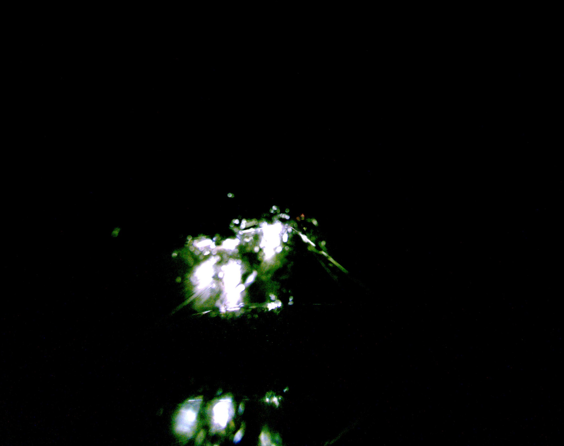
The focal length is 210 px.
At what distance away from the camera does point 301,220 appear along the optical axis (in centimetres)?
4474

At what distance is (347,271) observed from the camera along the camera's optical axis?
245 inches

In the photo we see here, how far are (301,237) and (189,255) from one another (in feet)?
40.5

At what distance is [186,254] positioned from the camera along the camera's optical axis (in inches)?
441

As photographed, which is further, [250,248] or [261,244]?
[261,244]

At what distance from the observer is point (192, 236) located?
1375 centimetres

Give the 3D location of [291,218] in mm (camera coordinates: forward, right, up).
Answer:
(44821, 1196, 610)

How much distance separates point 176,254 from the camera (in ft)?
35.5

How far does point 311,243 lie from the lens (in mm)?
15405

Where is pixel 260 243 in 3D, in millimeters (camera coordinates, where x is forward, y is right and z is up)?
(16175, -1959, -1626)

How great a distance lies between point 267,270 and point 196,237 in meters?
9.03

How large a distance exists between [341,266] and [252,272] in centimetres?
290

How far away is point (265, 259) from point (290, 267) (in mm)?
2058

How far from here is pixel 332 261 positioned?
8038 mm

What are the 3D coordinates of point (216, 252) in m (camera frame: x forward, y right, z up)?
(10.81, -3.56, -1.58)

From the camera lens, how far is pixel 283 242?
1726 cm

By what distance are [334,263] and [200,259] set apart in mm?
5791

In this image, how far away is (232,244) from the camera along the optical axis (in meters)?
10.9

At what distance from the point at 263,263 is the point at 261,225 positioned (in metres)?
44.0
